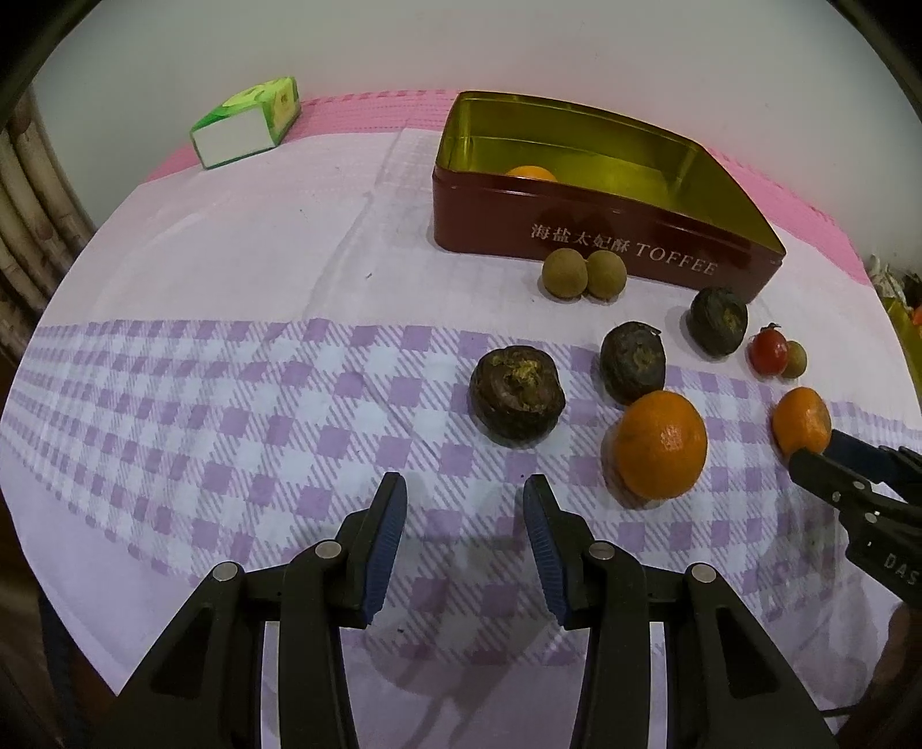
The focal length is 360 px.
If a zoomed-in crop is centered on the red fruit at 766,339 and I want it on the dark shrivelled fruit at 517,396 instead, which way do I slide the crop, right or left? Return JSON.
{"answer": "left"}
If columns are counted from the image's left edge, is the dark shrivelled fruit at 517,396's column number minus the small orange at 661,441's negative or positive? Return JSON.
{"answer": "negative"}
